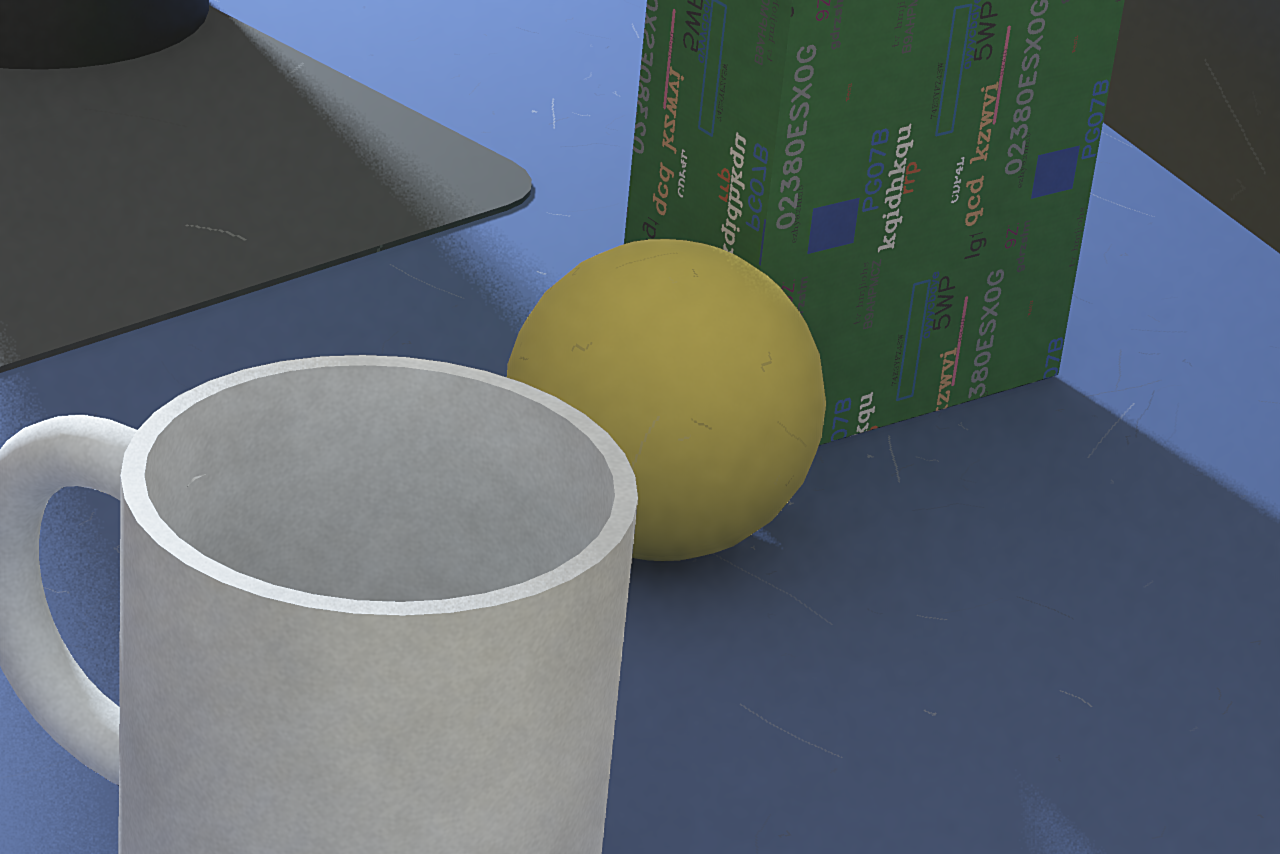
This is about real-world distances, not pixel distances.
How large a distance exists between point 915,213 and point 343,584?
17.3 centimetres

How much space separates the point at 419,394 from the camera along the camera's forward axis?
41.8 centimetres

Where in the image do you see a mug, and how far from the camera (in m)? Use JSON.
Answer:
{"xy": [335, 680], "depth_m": 0.365}

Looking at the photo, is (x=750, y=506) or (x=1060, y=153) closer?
(x=750, y=506)

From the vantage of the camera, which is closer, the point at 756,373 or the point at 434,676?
the point at 434,676

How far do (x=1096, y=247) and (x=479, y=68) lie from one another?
6.33 inches

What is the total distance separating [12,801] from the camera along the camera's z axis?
0.457 m

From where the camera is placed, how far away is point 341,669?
36.5 centimetres

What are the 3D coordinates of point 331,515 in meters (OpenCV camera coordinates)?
(-0.044, 0.013, 0.427)

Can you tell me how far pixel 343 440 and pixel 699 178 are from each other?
0.151 metres

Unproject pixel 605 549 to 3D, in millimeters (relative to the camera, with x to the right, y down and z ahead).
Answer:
(-4, 16, 379)

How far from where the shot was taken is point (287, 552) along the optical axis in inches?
16.82

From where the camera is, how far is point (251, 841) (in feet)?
1.246

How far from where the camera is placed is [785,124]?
53.3 centimetres

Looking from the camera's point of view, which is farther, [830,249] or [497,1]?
[497,1]

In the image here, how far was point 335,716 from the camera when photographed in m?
0.368

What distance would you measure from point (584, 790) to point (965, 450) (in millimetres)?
204

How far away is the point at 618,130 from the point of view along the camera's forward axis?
70.4cm
